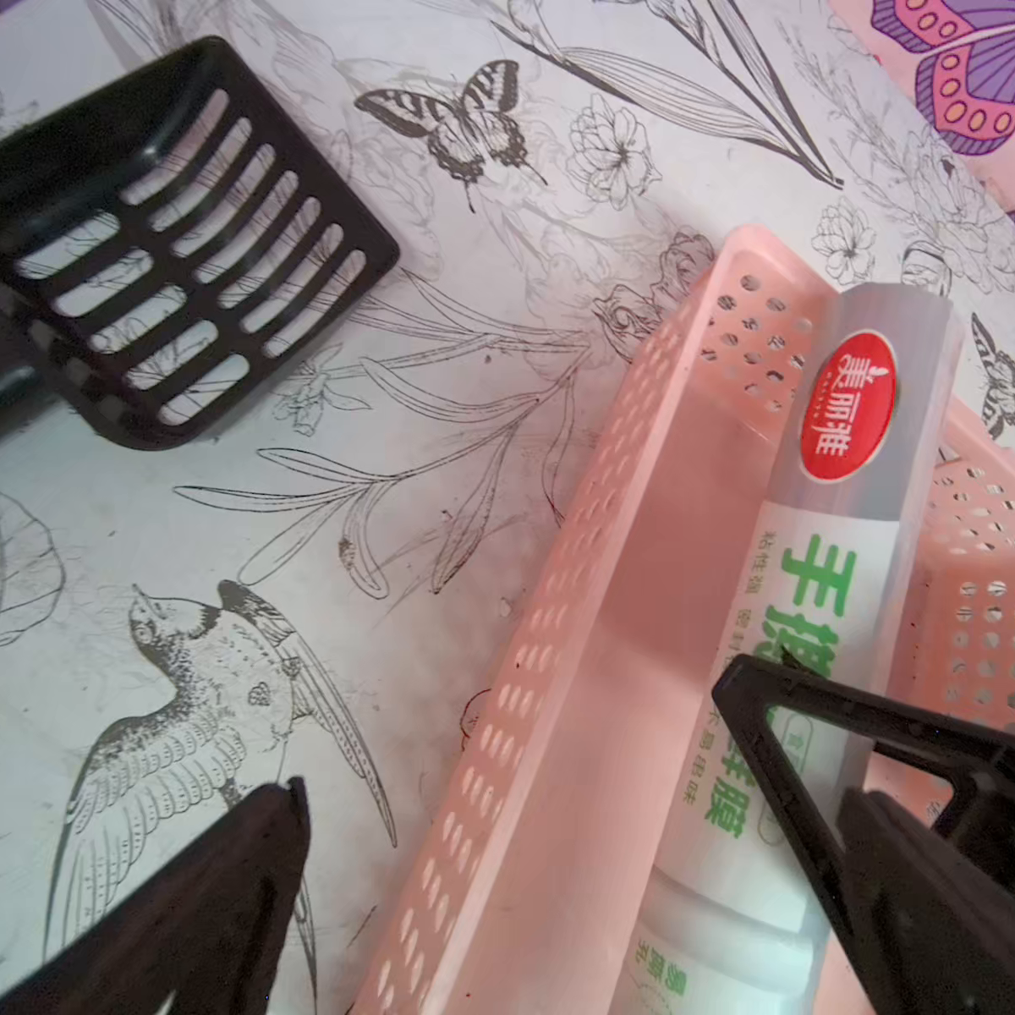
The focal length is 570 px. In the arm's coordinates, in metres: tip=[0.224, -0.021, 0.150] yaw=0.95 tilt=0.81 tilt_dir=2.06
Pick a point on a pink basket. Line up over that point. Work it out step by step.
Pink basket: pixel (519, 900)
Spot straight below the gripper: (421, 720)
Gap right in the image ≈ 0.040 m
Gap up in the image ≈ -0.063 m
Image right, in the arm's axes = (cos(yaw), sin(yaw)) = (cos(0.95), sin(0.95)) = (0.582, 0.813)
Image up, in the arm's axes = (-sin(yaw), cos(yaw)) = (-0.813, 0.582)
Move = gap right × image right + gap up × image up = 0.040 × (0.582, 0.813) + (-0.063) × (-0.813, 0.582) = (0.074, -0.004) m
Goal = tip + move = (0.224, -0.021) + (0.074, -0.004) = (0.298, -0.025) m
Length of the move = √(0.074² + (-0.004)²) = 0.074 m
Lined up to begin with (within 0.02 m)? 0.074 ≥ 0.02, so no
